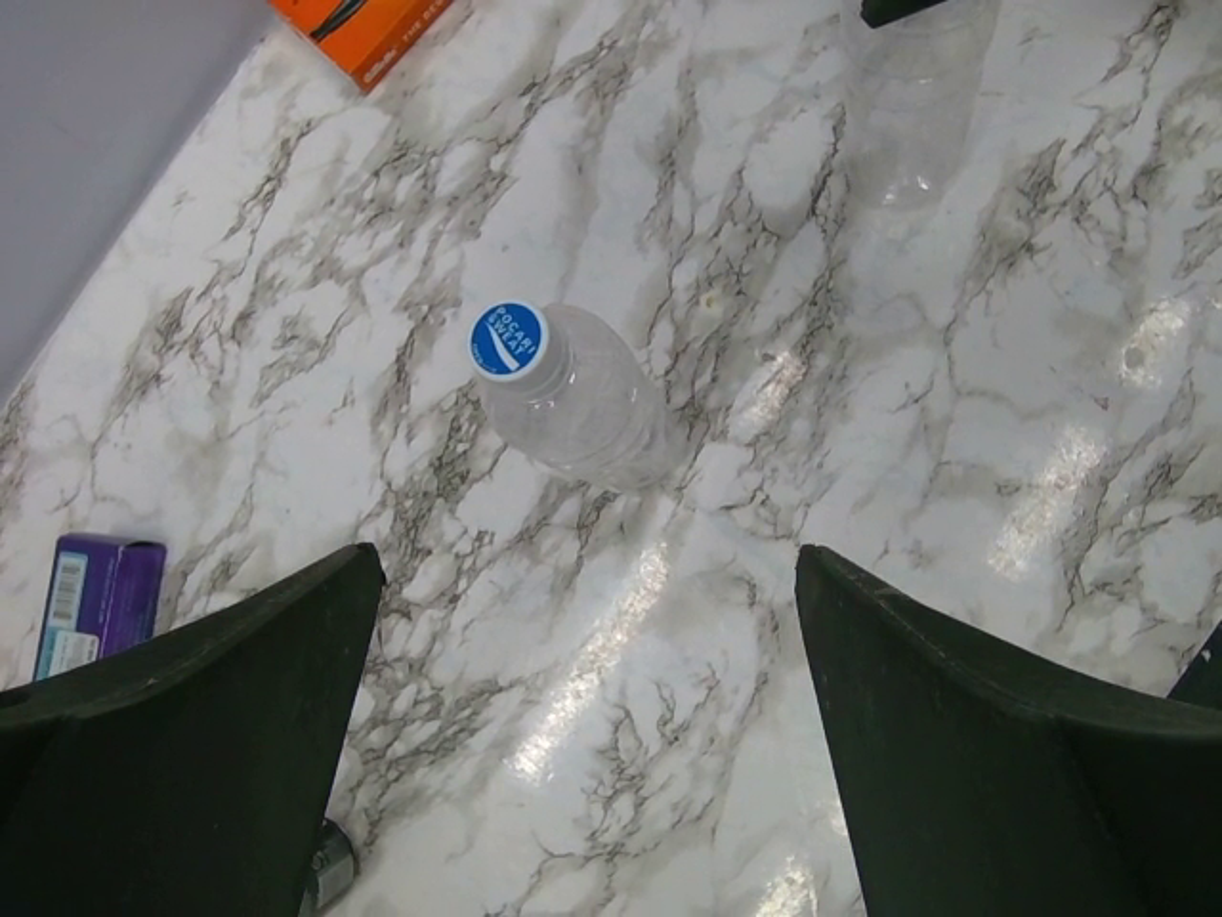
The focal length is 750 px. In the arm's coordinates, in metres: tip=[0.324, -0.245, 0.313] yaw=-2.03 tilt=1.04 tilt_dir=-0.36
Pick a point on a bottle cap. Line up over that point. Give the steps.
Bottle cap: at (510, 335)
Where the gripper would land: (692, 578)
Gap right in the picture ≈ -0.042 m
Gap up in the picture ≈ 0.076 m
Picture right, in the arm's axes = (cos(yaw), sin(yaw)) = (cos(-2.03), sin(-2.03)) = (-0.443, -0.896)
Picture up, in the arm's axes = (-sin(yaw), cos(yaw)) = (0.896, -0.443)
Move = gap right × picture right + gap up × picture up = -0.042 × (-0.443, -0.896) + 0.076 × (0.896, -0.443) = (0.087, 0.004) m
New position = tip + move = (0.324, -0.245) + (0.087, 0.004) = (0.411, -0.241) m
Distance to move = √(0.087² + 0.004²) = 0.087 m
Lined up already (within 0.02 m)? 0.087 ≥ 0.02, so no
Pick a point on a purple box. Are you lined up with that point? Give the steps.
Purple box: at (104, 593)
Where the gripper would land: (692, 578)
Gap right in the picture ≈ -0.360 m
Gap up in the picture ≈ -0.007 m
Picture right, in the arm's axes = (cos(yaw), sin(yaw)) = (cos(-2.03), sin(-2.03)) = (-0.443, -0.896)
Picture up, in the arm's axes = (-sin(yaw), cos(yaw)) = (0.896, -0.443)
Move = gap right × picture right + gap up × picture up = -0.360 × (-0.443, -0.896) + (-0.007) × (0.896, -0.443) = (0.153, 0.326) m
New position = tip + move = (0.324, -0.245) + (0.153, 0.326) = (0.477, 0.081) m
Distance to move = √(0.153² + 0.326²) = 0.360 m
Lined up (within 0.02 m)? 0.360 ≥ 0.02, so no
